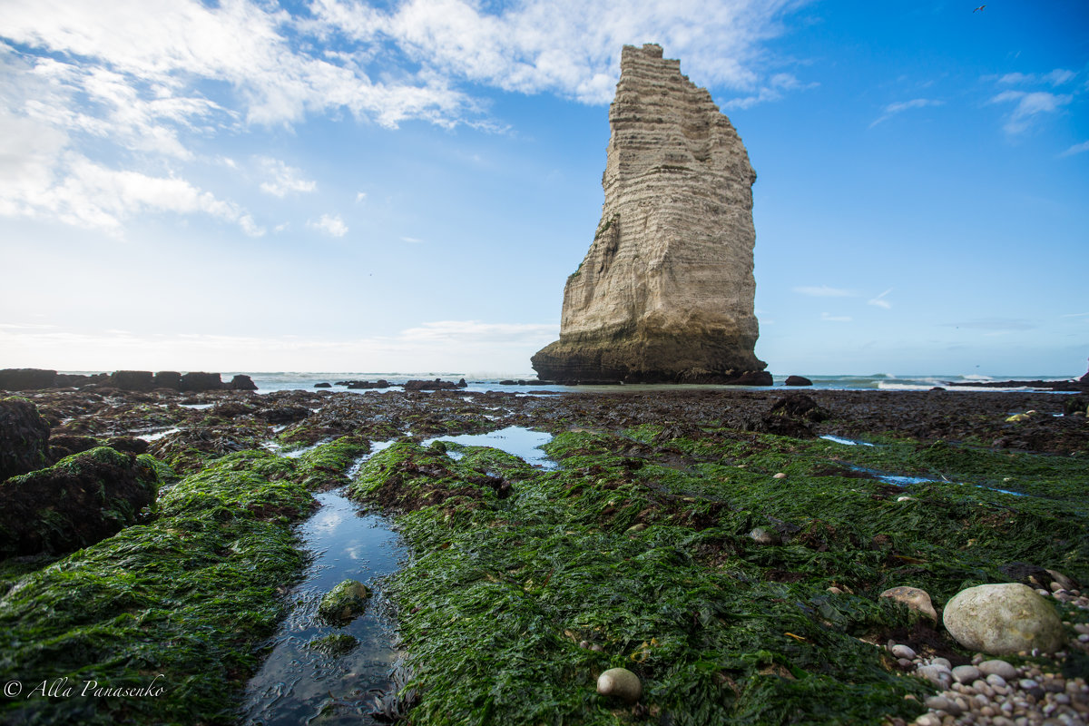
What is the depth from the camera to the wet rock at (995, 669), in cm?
184.2
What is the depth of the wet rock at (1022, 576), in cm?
273.3
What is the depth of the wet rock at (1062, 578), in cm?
258.4
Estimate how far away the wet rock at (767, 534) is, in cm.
362.0
